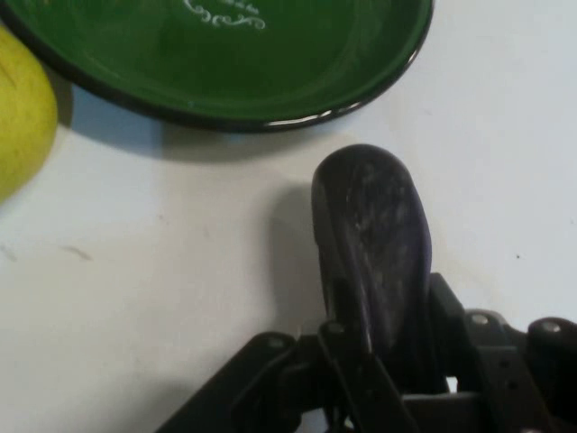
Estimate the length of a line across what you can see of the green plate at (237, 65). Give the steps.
Actual size ≈ 15.8 cm
Edge pixels: (51, 65), (407, 65)
Apparent size = 407 - 51 = 356 px
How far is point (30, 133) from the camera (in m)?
0.188
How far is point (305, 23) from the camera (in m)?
0.292
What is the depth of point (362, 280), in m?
0.167
